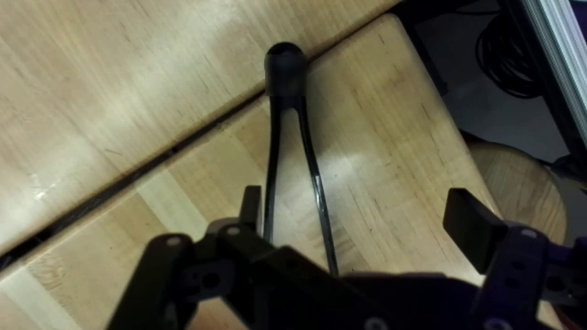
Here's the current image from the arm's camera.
The image puts the spot at (349, 104) at a depth of nine inches.
The spot at (386, 49) appears at a camera distance of eight inches.
Ranking the spot at (373, 204) and the spot at (525, 130) by depth, the farther comes out as the spot at (525, 130).
The image puts the spot at (175, 101) at a depth of eight inches.
In this image, the depth of the spot at (188, 77) is roughly eight inches.
The camera depth at the spot at (305, 95) is eight inches.
